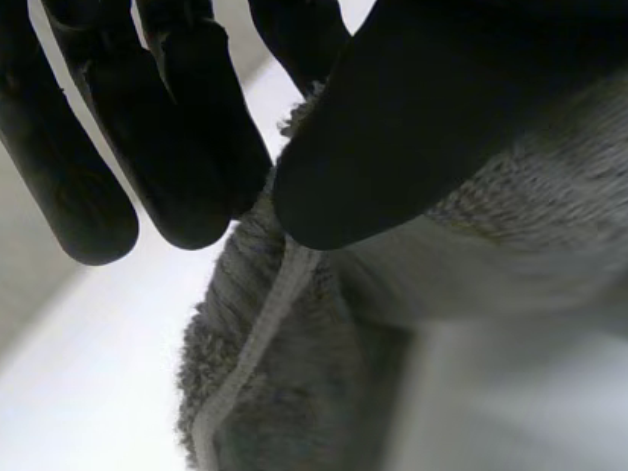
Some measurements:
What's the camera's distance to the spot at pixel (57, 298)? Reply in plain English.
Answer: Roughly 58.9 cm from the viewpoint.
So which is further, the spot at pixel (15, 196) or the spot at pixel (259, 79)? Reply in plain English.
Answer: The spot at pixel (259, 79), by depth.
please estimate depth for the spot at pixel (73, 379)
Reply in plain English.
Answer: Around 43.1 cm.
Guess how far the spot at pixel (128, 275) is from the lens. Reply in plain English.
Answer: Looks like 50.3 cm.
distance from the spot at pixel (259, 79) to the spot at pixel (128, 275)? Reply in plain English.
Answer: My estimate is 29.3 cm.
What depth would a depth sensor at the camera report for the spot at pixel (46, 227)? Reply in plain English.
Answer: Looks like 57.8 cm.
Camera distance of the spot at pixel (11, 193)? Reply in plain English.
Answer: That's 55.7 cm.
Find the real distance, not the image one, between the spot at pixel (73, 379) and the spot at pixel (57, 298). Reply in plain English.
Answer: Straight line: 18.3 cm.
